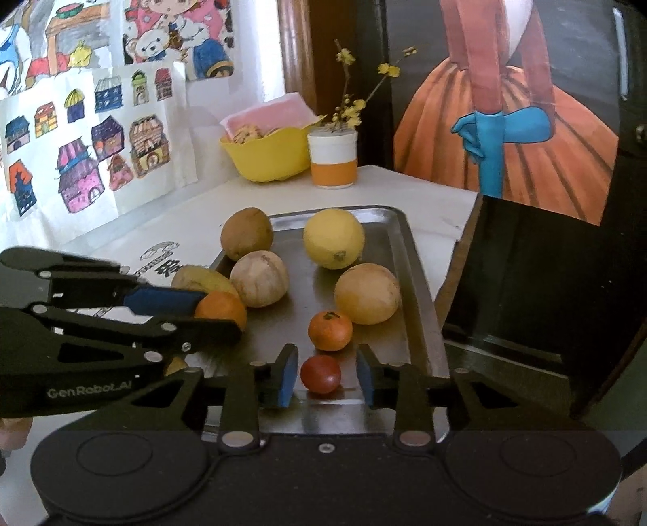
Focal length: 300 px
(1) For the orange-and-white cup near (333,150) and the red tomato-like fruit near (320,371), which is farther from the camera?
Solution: orange-and-white cup
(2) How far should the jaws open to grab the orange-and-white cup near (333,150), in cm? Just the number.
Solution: 7.8
